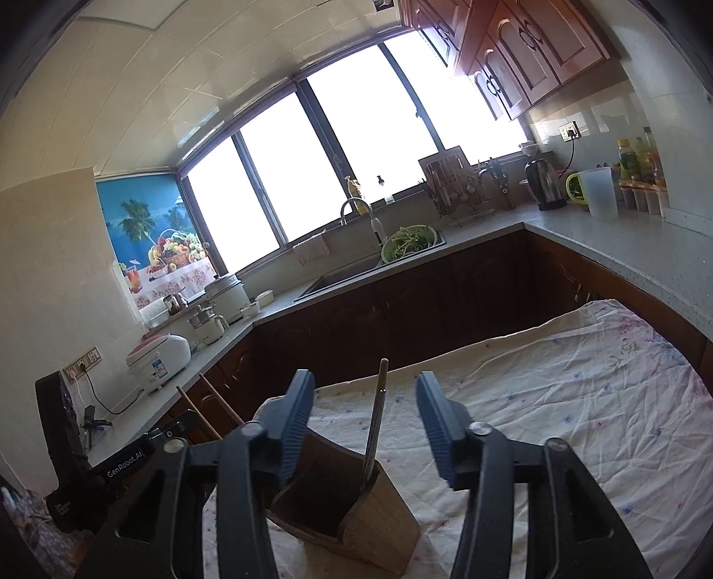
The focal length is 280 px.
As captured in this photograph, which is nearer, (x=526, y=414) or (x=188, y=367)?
(x=526, y=414)

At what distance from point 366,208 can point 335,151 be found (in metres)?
0.558

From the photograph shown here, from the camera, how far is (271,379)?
144.1cm

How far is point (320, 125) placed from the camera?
163.0 cm

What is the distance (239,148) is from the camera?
1786 mm

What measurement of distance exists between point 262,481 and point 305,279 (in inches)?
73.54

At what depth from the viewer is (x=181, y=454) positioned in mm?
61

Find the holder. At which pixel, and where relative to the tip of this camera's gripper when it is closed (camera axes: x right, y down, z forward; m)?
(383, 521), offset (0.015, 0.135, 0.039)

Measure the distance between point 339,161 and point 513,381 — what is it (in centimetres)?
178.6

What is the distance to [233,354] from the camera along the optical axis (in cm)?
124.7

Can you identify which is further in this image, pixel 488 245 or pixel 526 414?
pixel 488 245

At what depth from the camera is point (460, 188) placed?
1.293 metres

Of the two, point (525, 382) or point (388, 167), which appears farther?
point (388, 167)

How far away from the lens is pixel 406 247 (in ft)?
4.470

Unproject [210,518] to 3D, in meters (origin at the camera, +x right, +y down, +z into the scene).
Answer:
(-0.258, 0.362, 0.305)

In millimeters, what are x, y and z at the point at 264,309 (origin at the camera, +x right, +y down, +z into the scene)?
(-589, 24, 1593)

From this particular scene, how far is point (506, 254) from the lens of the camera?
40.44 inches

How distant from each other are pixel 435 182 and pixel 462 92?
827 mm

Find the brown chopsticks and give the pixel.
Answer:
(220, 398)
